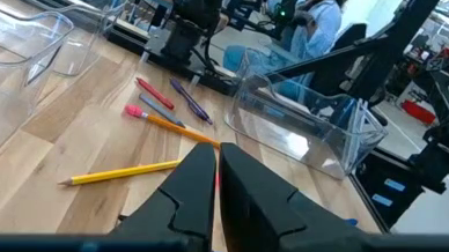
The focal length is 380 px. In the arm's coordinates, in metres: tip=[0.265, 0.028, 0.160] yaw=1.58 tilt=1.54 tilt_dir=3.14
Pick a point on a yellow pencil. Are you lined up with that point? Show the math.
Yellow pencil: pixel (90, 178)
Spot straight below the gripper: below the picture
Offset right in the picture ≈ -0.032 m
Offset up in the picture ≈ 0.201 m
Picture right, in the arm's axes = (cos(yaw), sin(yaw)) = (cos(1.58), sin(1.58)) = (-0.009, 1.000)
Picture up, in the arm's axes = (-sin(yaw), cos(yaw)) = (-1.000, -0.009)
Move = offset right · picture right + offset up · picture up = -0.032 · (-0.009, 1.000) + 0.201 · (-1.000, -0.009) = (-0.201, -0.034) m
Goal = tip + move = (0.265, 0.028) + (-0.201, -0.034) = (0.064, -0.006) m
Distance to move = √((-0.201)² + (-0.034)²) = 0.204 m
Lined up (within 0.02 m)? 0.204 ≥ 0.02, so no
